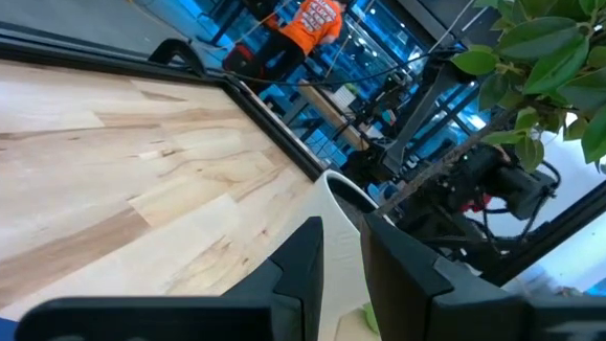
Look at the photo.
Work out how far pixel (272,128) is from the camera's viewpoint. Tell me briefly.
From the viewpoint of this photo, pixel (272,128) is 78.7 cm away.
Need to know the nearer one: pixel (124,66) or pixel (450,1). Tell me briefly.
Looking at pixel (124,66) and pixel (450,1), what sits nearer the lens is pixel (124,66).
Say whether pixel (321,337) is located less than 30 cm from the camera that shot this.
No.
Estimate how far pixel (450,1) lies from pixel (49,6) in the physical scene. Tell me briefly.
Pixel (49,6) and pixel (450,1) sit about 353.4 cm from each other.
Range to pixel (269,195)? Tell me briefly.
The distance from the camera to pixel (269,195) is 54.8 cm.
